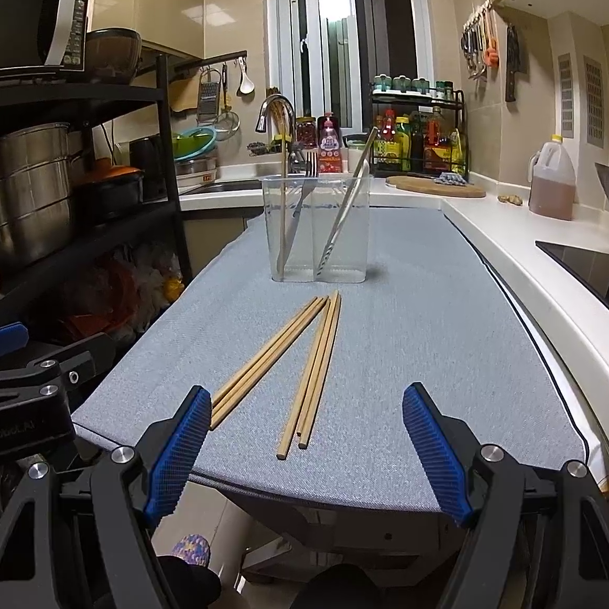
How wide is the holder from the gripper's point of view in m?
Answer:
0.15 m
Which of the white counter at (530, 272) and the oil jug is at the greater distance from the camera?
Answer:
the oil jug
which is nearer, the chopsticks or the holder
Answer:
the chopsticks
